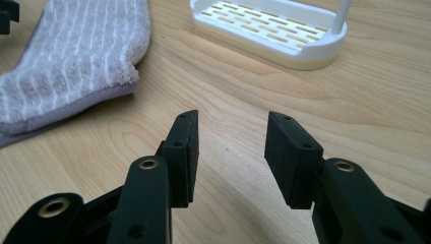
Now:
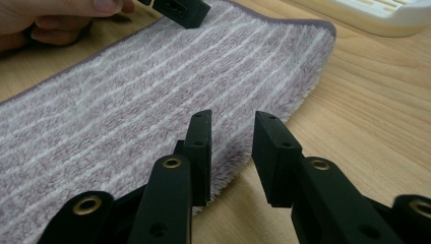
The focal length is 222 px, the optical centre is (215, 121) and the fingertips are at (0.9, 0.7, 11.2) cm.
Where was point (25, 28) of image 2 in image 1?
out of view
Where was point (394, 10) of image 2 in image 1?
[302, 48]
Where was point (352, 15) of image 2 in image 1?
[270, 53]
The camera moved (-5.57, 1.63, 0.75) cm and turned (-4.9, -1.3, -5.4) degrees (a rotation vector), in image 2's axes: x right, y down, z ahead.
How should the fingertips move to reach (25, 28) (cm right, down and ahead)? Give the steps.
Same point in image 1: out of view, so can't triangulate
Estimated depth ≈ 18.6 cm
Right of the camera = (x − centre x) × depth ÷ focal length = (25 − 215) × 18.6 ÷ 222 = -15.9 cm
Down from the camera = (y − centre y) × depth ÷ focal length = (28 − 121) × 18.6 ÷ 222 = -7.8 cm
From the fingertips = (right, down, depth) − fingertips = (-15.9, -7.8, 18.6) − (0.9, 0.7, 11.2) = (-16.8, -8.5, 7.4) cm
Between the fingers? no
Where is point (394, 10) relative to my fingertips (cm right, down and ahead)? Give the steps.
Same point in image 1: (302, 48)
Lens distortion: small
Corrected for the turn = (302, 48) rotated by (4.9, 1.3, 5.4) degrees = (318, 35)
Parallax in x = 318 − 394 = -76 px
Pixels from centre = 318 − 215 = 103 px
Depth = (focal length × move right − pixels from centre × move ahead) ÷ parallax = (222 × (-5.57) − 103 × 0.75) ÷ (-76) = (-1236.54 − 77.25) ÷ (-76) = -1313.79 ÷ (-76) = 17.3 cm
Right of the camera ≈ 14.1 cm
Down from the camera ≈ -8.7 cm
From the fingertips = (right, down, depth) − fingertips = (14.1, -8.7, 17.3) − (0.9, 0.7, 11.2) = (13.2, -9.4, 6.1) cm
Between the fingers? no
